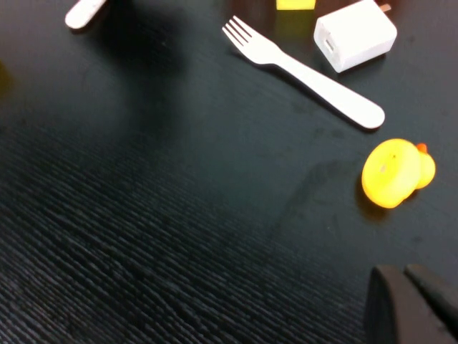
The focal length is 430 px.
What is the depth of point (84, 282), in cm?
31.1
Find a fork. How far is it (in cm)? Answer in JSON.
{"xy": [300, 71], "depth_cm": 37.2}
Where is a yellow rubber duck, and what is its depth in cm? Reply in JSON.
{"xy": [394, 173], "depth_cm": 30.2}
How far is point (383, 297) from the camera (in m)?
0.102
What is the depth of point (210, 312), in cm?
30.0
